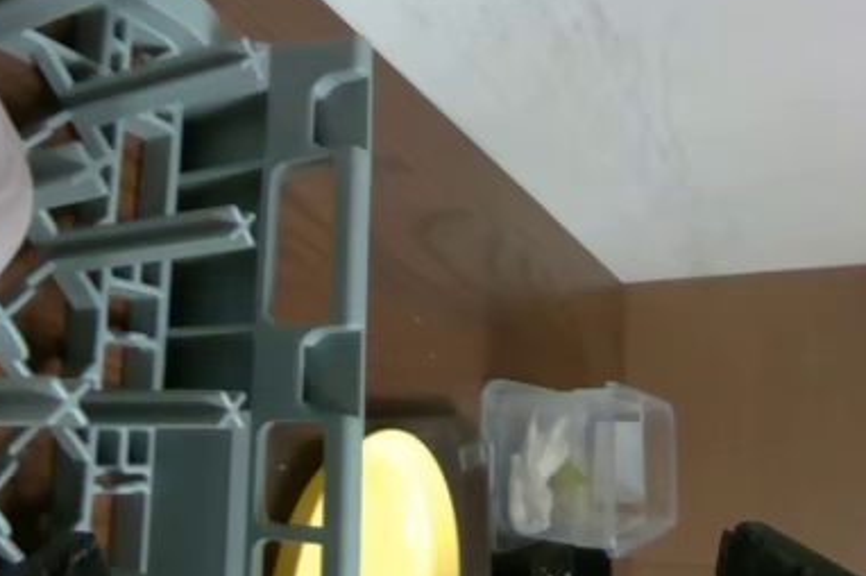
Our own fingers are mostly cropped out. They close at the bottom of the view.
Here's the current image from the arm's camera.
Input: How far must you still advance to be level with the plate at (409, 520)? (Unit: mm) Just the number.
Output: 293
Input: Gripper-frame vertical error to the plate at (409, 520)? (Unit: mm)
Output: 260 down
